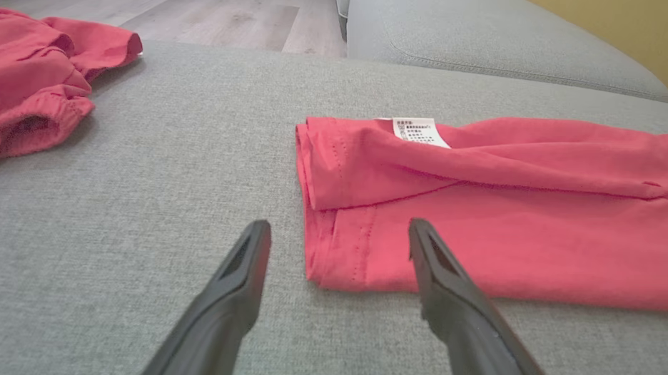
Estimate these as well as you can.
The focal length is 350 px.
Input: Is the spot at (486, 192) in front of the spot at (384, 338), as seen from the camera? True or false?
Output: False
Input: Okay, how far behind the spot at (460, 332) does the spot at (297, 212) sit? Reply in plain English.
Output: The extra depth of the spot at (297, 212) over the spot at (460, 332) is 100 millimetres.
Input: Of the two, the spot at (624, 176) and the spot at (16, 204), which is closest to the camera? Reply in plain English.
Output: For the spot at (624, 176) versus the spot at (16, 204), closer to the camera is the spot at (16, 204).
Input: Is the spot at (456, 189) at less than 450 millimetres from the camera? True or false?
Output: True
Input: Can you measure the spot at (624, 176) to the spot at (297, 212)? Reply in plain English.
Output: The spot at (624, 176) and the spot at (297, 212) are 201 millimetres apart.
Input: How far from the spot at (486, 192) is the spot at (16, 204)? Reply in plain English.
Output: A string stretched from the spot at (16, 204) to the spot at (486, 192) would measure 234 millimetres.
